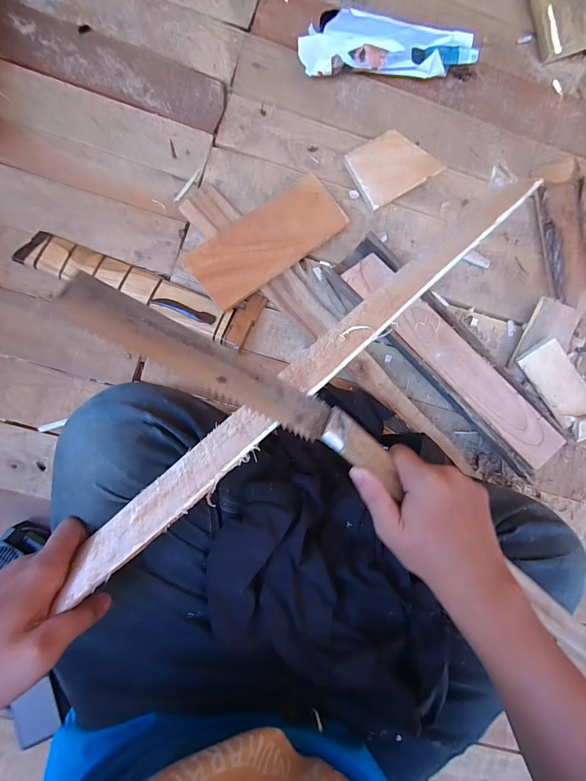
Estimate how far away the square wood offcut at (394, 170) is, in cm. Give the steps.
Endpoints: (365, 203), (437, 159)
True size ≈ 13.3 cm
Size in pixels = √((437 - 365)² + (203 - 159)²) = 84 px
Focal length ≈ 360 px
Distance = focal length × true size / size in pixels = 360 × 13.3 / 84 = 57.0 cm
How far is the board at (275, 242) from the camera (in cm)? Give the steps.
Endpoints: (198, 285), (328, 193)
True size ≈ 22.9 cm
Size in pixels = √((328 - 198)² + (285 - 193)²) = 159 px
Distance = focal length × true size / size in pixels = 360 × 22.9 / 159 = 51.8 cm
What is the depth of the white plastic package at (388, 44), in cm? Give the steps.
Endpoints: (297, 46), (479, 50)
True size ≈ 28.0 cm
Size in pixels = √((479 - 297)² + (50 - 46)²) = 182 px
Distance = focal length × true size / size in pixels = 360 × 28.0 / 182 = 55.4 cm
